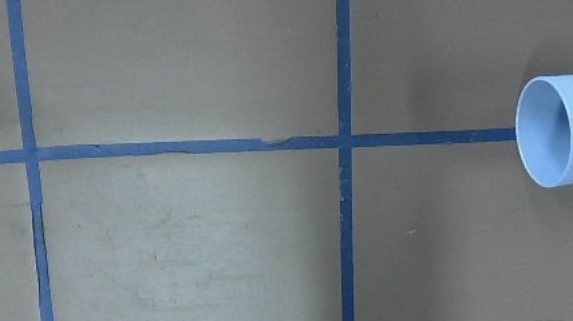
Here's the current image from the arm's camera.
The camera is 0.476 m above the tabletop.
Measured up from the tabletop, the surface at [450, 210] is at 0.000 m.
